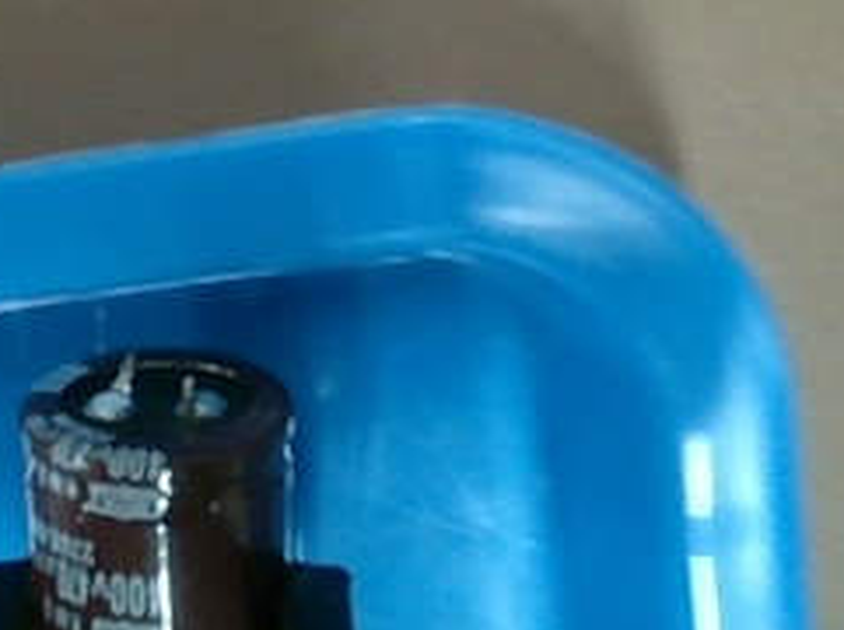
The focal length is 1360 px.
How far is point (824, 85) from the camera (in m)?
0.159
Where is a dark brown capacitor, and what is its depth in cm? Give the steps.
Position in the image: (159, 519)
Edges: (33, 588), (274, 588)
Span in pixels = 274 − 33 = 241 px
Physical span ≈ 2.5 cm
Depth = focal length × physical span / span in pixels = 1360 × 2.5 / 241 = 14.1 cm
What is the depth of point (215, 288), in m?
0.169
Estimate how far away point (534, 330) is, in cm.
16.1
